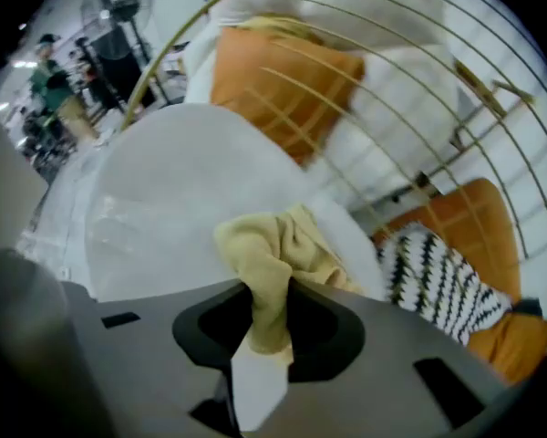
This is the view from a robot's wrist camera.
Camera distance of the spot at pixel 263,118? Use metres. 0.309 metres
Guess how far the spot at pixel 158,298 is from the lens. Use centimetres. 6.1 centimetres
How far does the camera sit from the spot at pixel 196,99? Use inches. 14.7 inches
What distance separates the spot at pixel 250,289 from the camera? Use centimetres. 8.9 centimetres
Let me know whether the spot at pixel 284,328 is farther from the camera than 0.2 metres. no
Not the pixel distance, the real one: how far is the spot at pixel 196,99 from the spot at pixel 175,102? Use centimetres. 106.1 centimetres
